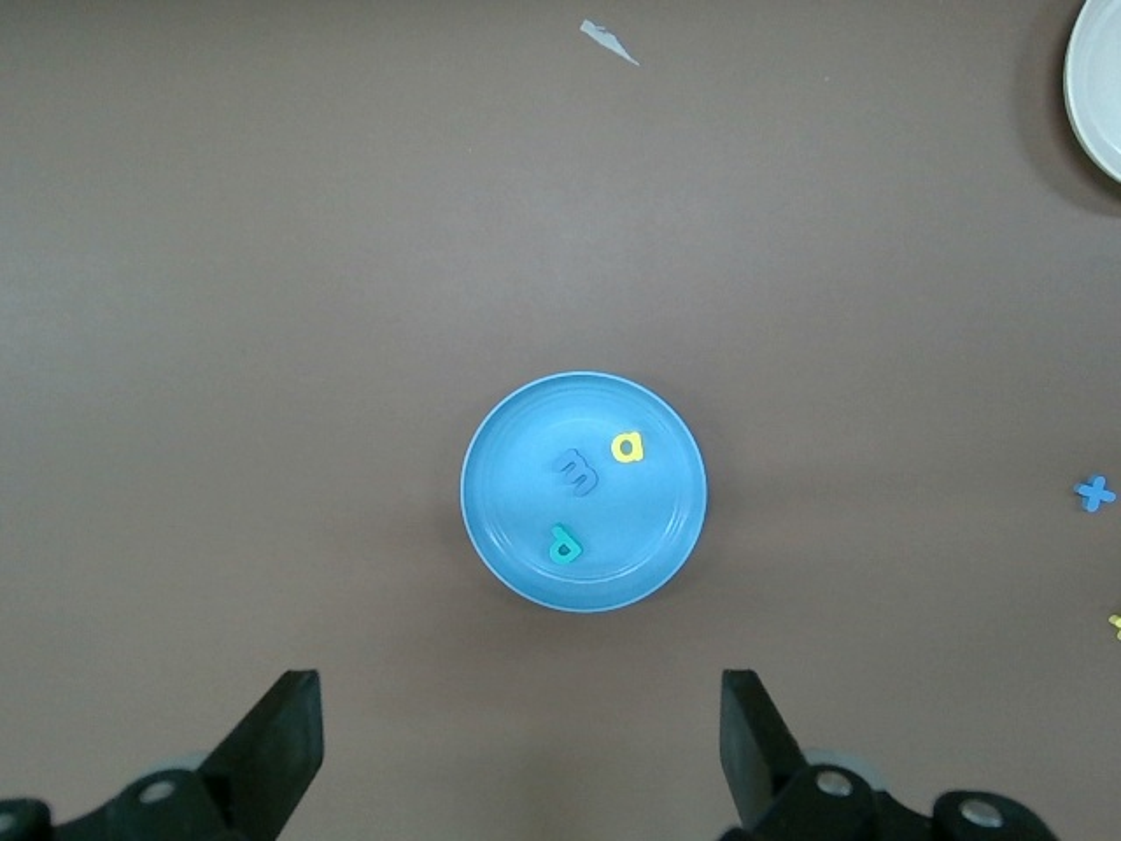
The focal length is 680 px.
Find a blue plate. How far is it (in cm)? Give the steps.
Location: (582, 486)
Edge pixels: (461, 491), (706, 491)
Span in the image = 706 − 461 = 245 px
Physical span ≈ 19.8 cm
Depth = focal length × physical span / span in the image = 680 × 19.8 / 245 = 55.0 cm
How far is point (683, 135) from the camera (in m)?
0.534
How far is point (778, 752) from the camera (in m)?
0.115
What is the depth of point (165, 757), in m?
0.620
